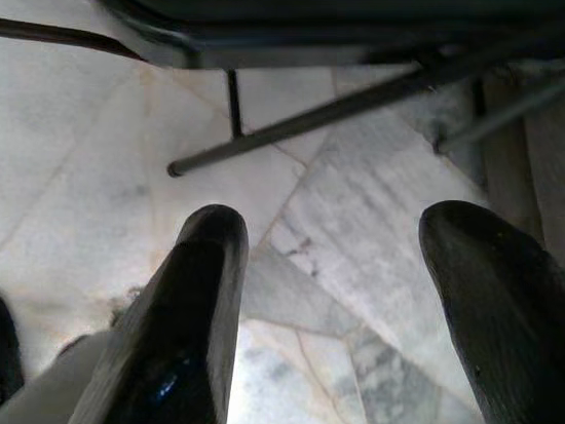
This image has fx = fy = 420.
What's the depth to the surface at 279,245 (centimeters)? Approximately 69.0 cm
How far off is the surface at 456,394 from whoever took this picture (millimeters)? Approximately 734 mm
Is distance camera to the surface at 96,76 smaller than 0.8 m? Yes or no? Yes
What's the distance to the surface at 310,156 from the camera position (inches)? Approximately 27.5 in
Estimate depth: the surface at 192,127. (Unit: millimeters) Approximately 659 mm
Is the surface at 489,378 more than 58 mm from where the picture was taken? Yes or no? Yes
